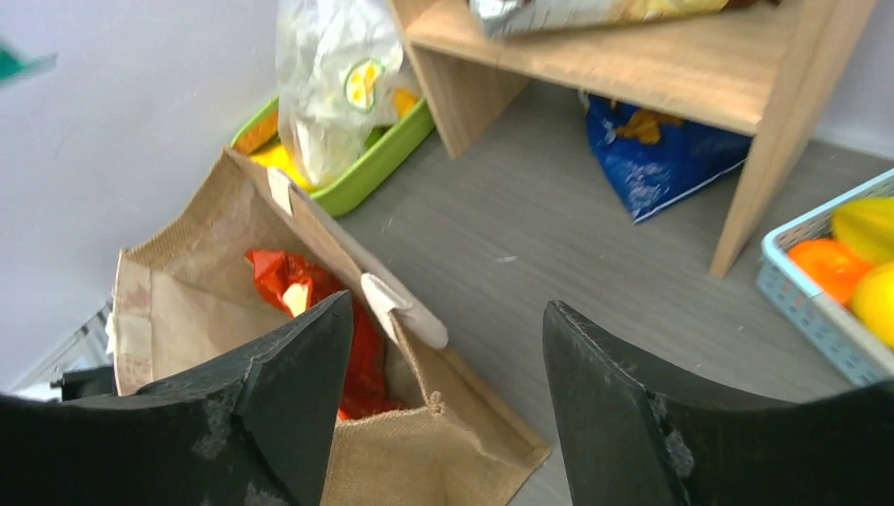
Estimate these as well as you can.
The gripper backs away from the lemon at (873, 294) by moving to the left.
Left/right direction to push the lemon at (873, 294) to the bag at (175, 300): left.
